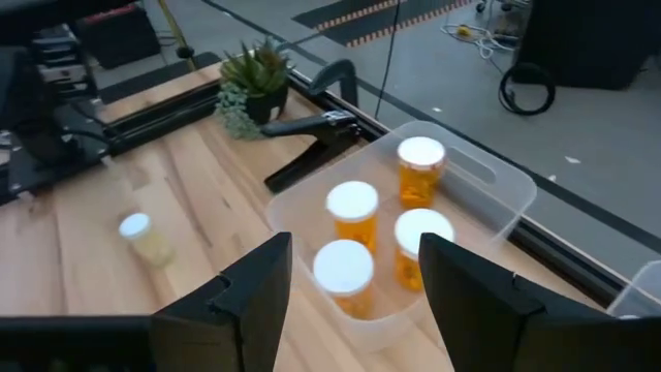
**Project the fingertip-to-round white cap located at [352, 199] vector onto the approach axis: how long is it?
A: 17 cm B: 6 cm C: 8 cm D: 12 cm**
A

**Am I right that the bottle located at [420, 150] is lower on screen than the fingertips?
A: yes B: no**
B

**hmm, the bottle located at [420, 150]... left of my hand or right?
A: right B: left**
A

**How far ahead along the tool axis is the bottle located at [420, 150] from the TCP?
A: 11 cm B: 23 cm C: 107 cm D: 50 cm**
B

